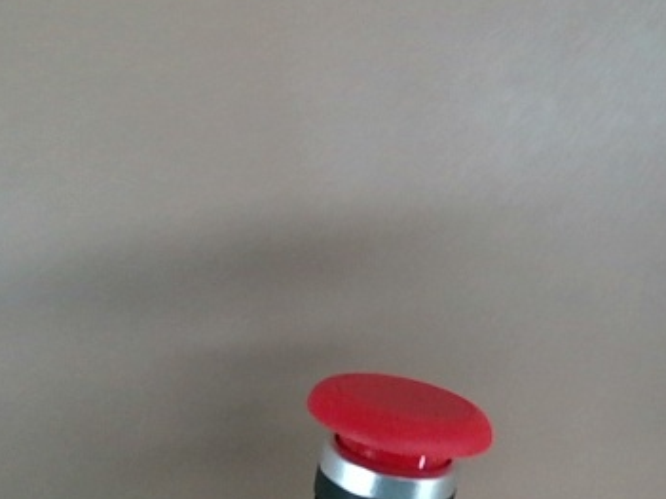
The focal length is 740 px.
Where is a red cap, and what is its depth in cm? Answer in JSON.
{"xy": [399, 425], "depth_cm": 14.6}
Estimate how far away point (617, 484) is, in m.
0.328
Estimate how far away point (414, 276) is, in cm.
31.2
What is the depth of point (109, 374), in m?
0.324
